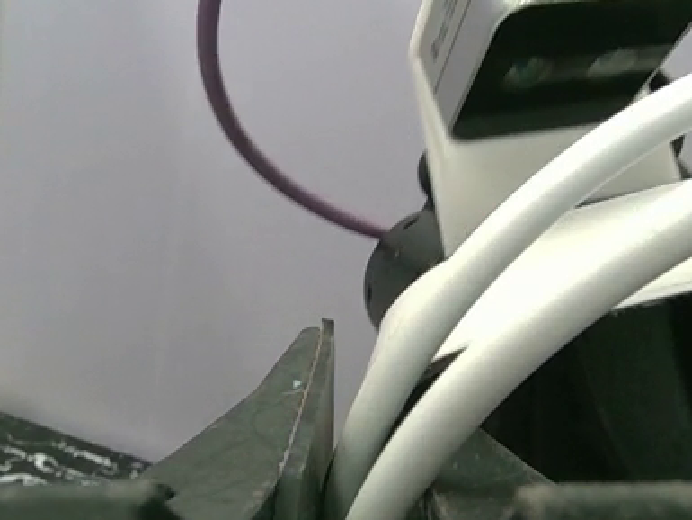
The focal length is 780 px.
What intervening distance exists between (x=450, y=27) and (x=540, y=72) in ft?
0.062

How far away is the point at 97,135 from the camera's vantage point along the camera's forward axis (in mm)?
871

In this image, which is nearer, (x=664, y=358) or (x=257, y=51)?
(x=664, y=358)

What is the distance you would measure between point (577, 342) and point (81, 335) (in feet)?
2.899

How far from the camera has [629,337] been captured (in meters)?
0.145

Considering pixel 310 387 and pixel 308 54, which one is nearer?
pixel 310 387

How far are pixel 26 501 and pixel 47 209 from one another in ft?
3.094

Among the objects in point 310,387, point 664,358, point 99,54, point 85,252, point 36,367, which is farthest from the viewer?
point 36,367

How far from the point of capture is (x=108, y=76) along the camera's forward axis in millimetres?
849

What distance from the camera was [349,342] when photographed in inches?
33.28

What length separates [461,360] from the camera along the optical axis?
0.084 meters

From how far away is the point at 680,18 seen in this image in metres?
0.140

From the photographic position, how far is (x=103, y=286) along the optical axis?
0.920 meters

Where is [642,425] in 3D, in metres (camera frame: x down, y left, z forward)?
(0.031, -0.055, 0.142)

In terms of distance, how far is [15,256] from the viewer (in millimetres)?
944

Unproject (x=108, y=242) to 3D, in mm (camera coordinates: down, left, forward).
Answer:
(-20, 272, 902)

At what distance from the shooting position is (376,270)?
0.264m

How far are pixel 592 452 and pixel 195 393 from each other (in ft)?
2.674

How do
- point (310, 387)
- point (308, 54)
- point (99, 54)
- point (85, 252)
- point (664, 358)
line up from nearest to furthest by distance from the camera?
point (310, 387)
point (664, 358)
point (308, 54)
point (99, 54)
point (85, 252)

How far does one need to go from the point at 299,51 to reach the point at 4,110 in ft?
1.201

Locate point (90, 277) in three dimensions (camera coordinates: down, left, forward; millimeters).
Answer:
(21, 299, 921)

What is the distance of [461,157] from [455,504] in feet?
0.326

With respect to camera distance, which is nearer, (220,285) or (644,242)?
(644,242)
